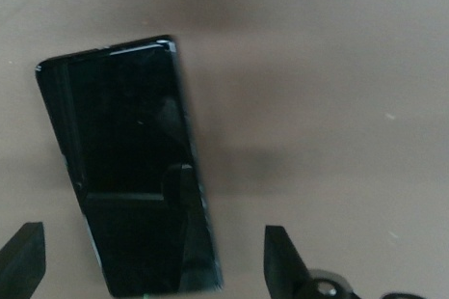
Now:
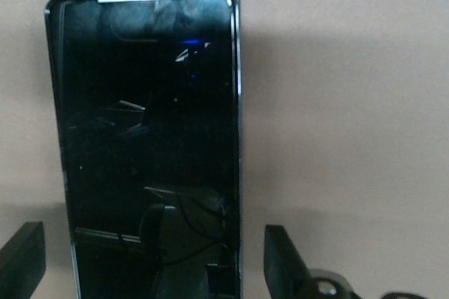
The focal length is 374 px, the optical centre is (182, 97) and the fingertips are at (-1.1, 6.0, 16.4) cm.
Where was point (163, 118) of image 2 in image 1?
[133, 135]
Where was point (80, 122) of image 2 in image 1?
[77, 147]
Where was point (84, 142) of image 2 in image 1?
[81, 159]
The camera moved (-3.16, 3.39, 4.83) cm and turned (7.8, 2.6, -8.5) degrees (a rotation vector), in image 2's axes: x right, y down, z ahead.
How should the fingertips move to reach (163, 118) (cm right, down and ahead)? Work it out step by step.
Match in image 1: (133, 135)
Lens distortion: small
With the camera's turn undone = (133, 135) rotated by (-7.8, -2.6, 8.5) degrees = (105, 179)
Disparity in y = 179 - 118 = 61 px
Pixels from centre = 179 - 97 = 82 px
Depth = (focal length * move down - pixels from centre * move ahead) / disparity = (374 * 3.39 - 82 * 4.83) / 61 = (1267.86 - 396.06) / 61 = 871.8 / 61 = 14.3 cm
Right of the camera = (x - centre x) * depth / focal length = (163 - 182) * 14.3 / 374 = -0.7 cm
Down from the camera = (y - centre y) * depth / focal length = (118 - 97) * 14.3 / 374 = 0.8 cm
From the fingertips = (right, down, depth) - fingertips = (-0.7, 0.8, 14.3) - (-1.1, 6.0, 16.4) = (0.4, -5.2, -2.1) cm
Between the fingers? no
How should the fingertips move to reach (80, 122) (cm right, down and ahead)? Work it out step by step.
Match in image 1: (77, 147)
Lens distortion: small
With the camera's turn undone = (77, 147) rotated by (-7.8, -2.6, 8.5) degrees = (45, 183)
Disparity in y = 183 - 122 = 61 px
Pixels from centre = 183 - 97 = 86 px
Depth = (focal length * move down - pixels from centre * move ahead) / disparity = (374 * 3.39 - 86 * 4.83) / 61 = (1267.86 - 415.38) / 61 = 852.48 / 61 = 14.0 cm
Right of the camera = (x - centre x) * depth / focal length = (80 - 182) * 14.0 / 374 = -3.8 cm
Down from the camera = (y - centre y) * depth / focal length = (122 - 97) * 14.0 / 374 = 0.9 cm
From the fingertips = (right, down, depth) - fingertips = (-3.8, 0.9, 14.0) - (-1.1, 6.0, 16.4) = (-2.7, -5.1, -2.4) cm
Between the fingers? no
